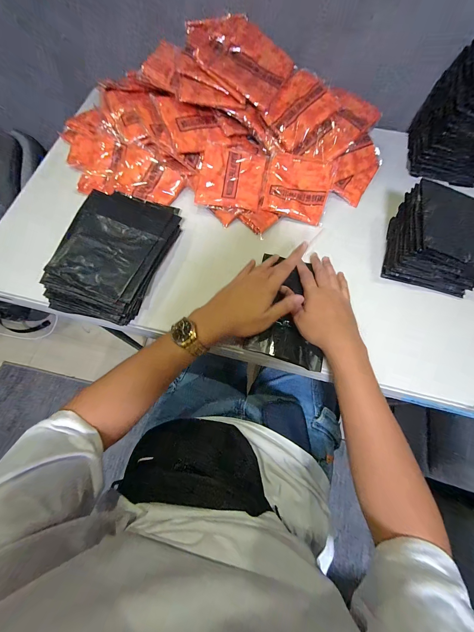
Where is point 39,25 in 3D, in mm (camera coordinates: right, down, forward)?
(-568, -832, 722)

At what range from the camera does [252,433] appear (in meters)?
0.448

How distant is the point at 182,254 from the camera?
1.547 ft

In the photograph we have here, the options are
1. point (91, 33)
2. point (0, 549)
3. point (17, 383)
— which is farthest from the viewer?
point (17, 383)

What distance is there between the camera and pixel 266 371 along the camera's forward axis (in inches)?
24.16

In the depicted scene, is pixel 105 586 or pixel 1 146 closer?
pixel 105 586

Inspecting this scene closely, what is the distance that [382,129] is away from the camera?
57.4cm

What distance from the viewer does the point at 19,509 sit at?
0.735 feet

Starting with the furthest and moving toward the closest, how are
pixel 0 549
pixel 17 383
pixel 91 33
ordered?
pixel 17 383
pixel 91 33
pixel 0 549

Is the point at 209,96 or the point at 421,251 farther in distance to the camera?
the point at 209,96

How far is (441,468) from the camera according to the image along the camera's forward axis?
2.441 feet

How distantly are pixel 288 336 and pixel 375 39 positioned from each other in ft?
1.928

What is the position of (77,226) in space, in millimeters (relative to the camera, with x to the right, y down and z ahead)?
(-273, -153, 429)

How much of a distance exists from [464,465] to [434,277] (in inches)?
25.57

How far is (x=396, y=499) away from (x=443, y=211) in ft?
1.332

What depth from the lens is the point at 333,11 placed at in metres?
0.477

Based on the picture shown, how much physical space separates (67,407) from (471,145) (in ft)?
2.680

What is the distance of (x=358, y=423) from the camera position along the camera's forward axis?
33.8 cm

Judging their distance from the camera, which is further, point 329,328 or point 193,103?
point 193,103

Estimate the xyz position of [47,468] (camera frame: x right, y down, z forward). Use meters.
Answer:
(-0.197, 0.158, 0.262)

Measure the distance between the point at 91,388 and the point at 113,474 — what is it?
21.4 cm

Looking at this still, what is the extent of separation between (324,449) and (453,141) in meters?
0.641

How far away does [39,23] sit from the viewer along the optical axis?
0.721m
